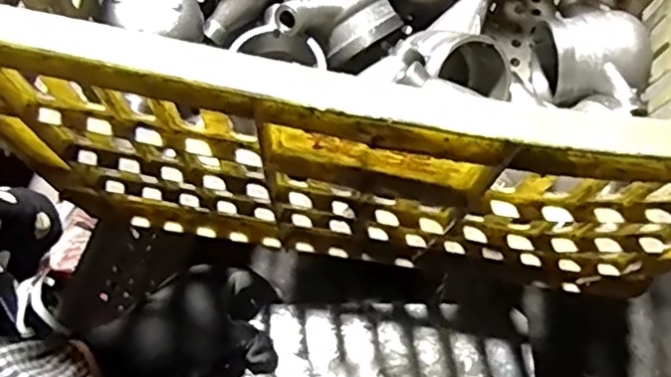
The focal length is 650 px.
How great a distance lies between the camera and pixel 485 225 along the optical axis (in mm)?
393

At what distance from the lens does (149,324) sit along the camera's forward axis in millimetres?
427

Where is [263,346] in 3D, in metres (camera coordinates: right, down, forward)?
(-0.056, 0.122, 0.502)

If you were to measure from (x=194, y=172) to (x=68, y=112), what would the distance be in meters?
0.086

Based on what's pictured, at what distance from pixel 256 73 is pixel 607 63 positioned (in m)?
0.371

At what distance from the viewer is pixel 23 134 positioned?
412 millimetres

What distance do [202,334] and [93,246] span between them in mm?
163

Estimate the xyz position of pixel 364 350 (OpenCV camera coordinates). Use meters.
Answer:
(0.023, 0.127, 0.512)

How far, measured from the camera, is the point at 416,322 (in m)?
0.524

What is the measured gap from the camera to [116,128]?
344 millimetres

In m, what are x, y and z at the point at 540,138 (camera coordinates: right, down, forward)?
(0.078, -0.019, 0.246)

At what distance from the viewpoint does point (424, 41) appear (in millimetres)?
525

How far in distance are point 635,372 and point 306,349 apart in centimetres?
48.1

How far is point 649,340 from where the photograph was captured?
803mm

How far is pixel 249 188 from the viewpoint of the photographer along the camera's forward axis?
40.0 centimetres

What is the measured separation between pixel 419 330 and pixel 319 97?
0.320 metres

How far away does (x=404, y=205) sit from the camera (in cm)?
39.5

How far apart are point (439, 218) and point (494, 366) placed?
18.2 centimetres

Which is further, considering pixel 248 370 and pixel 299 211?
pixel 248 370
